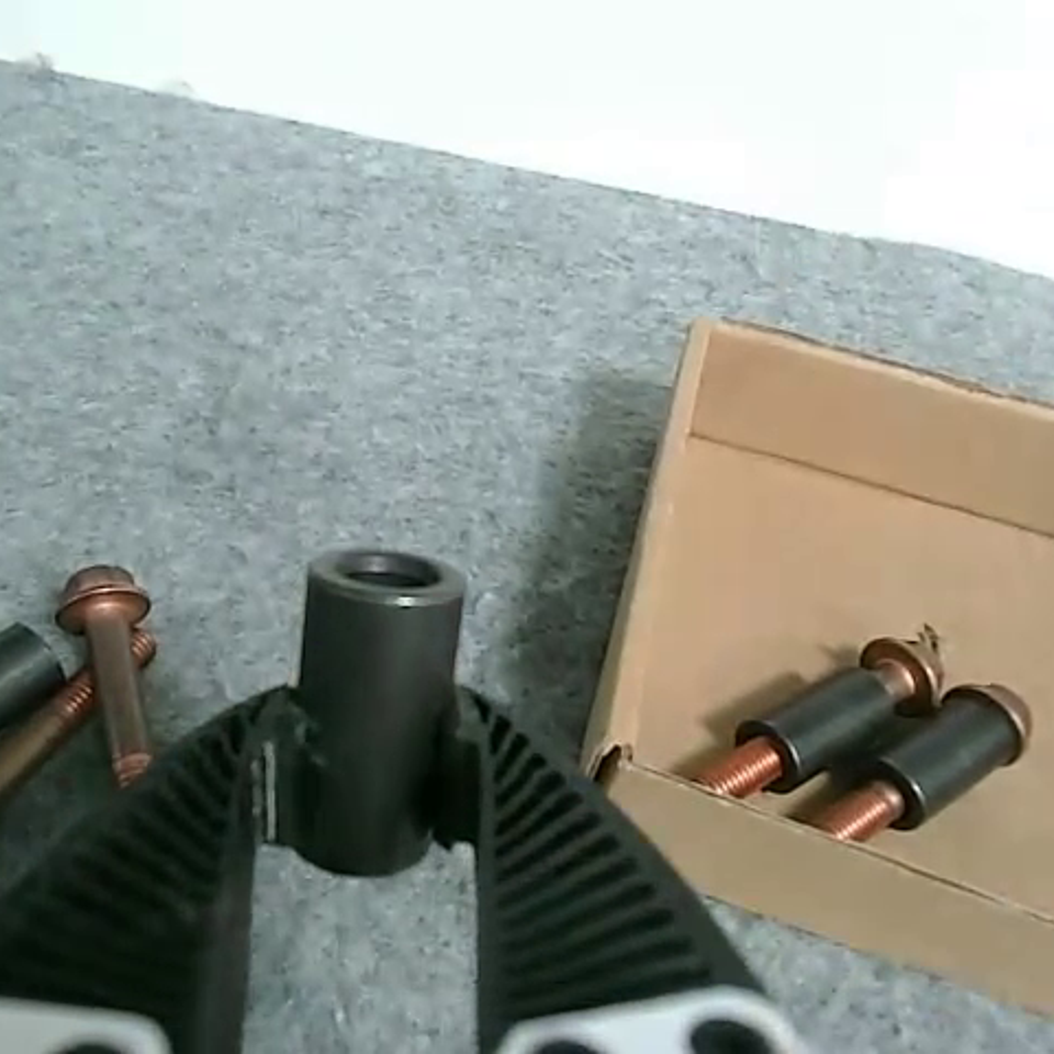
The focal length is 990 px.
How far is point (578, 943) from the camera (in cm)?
8.5
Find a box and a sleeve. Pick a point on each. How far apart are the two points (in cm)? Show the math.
Box: pixel (877, 420), depth ≈ 28.7 cm
Sleeve: pixel (376, 703), depth ≈ 12.2 cm
Difference in the image plane ≈ 14.7 cm
Depth difference = 28.7 - 12.2 = 16.5 cm
Distance = √(difference in the image plane² + depth difference²) = √(14.7² + 16.5²) = 22.1 cm
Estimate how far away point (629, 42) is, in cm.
38.6
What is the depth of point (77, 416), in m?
0.284
